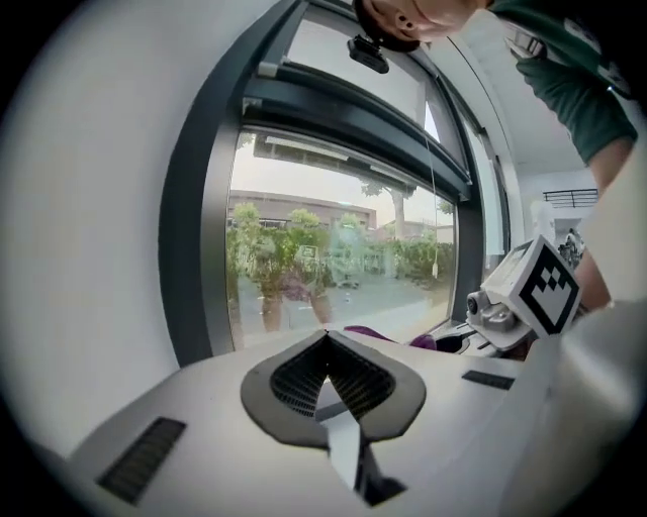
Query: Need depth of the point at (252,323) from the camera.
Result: Maybe 254 mm.
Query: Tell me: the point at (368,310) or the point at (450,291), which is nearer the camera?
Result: Should be the point at (368,310).
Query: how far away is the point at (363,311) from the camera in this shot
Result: The depth is 378 mm.
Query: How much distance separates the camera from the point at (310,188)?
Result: 286 mm from the camera.
